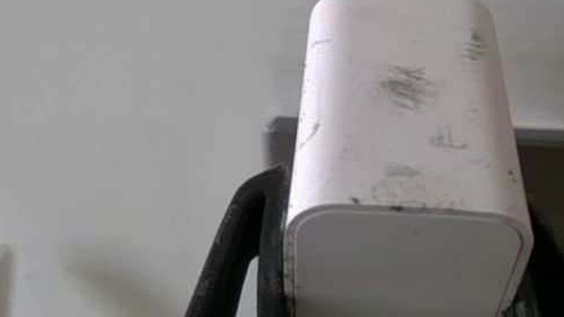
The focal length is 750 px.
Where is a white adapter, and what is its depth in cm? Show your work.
Location: (409, 237)
Opposite edges: (288, 207), (528, 219)
Size in pixels = sqrt((528 - 288)^2 + (219 - 207)^2) = 240 px
Physical size ≈ 2.8 cm
Distance from the camera = focal length * physical size / size in pixels = 750 * 2.8 / 240 = 8.8 cm
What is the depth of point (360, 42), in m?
0.11
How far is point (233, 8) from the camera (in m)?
0.14
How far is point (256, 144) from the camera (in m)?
0.15
